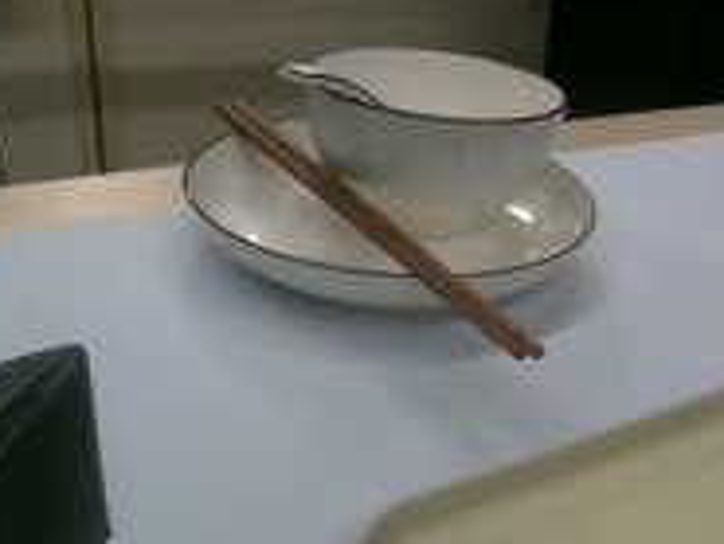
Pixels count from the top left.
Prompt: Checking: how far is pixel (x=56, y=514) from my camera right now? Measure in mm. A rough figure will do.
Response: 83 millimetres.

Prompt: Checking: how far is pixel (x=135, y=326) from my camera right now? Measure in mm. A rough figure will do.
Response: 325 millimetres.

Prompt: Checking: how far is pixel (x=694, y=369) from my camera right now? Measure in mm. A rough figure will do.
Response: 323 millimetres.

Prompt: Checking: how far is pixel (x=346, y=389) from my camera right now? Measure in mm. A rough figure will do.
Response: 298 millimetres.

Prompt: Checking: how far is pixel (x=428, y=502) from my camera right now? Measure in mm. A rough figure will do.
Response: 233 millimetres.

